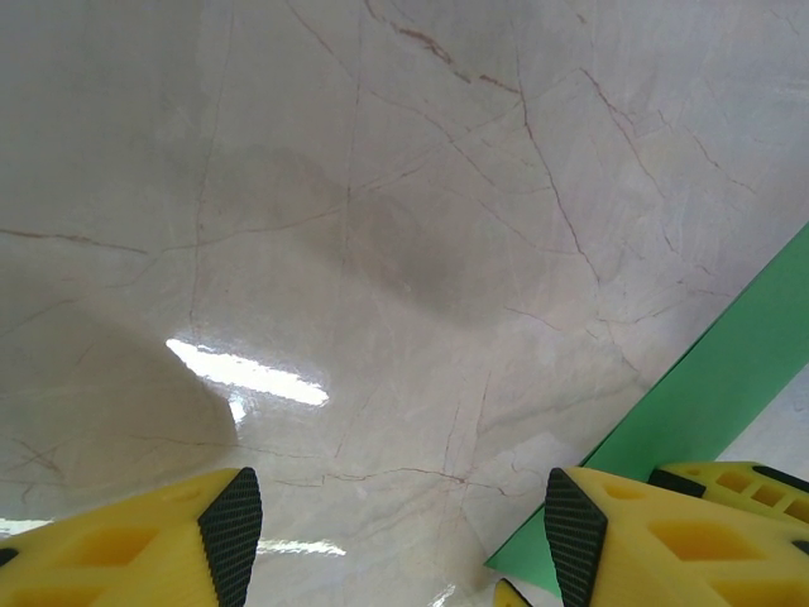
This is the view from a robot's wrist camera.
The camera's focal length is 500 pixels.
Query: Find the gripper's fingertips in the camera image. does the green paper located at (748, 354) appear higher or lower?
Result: higher
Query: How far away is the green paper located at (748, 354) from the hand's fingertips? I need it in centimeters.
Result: 18.3 centimetres
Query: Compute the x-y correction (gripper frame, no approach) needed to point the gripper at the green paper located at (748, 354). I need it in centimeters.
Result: 14.5 centimetres to the right; 3.5 centimetres down
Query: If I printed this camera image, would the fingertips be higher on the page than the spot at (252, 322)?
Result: no
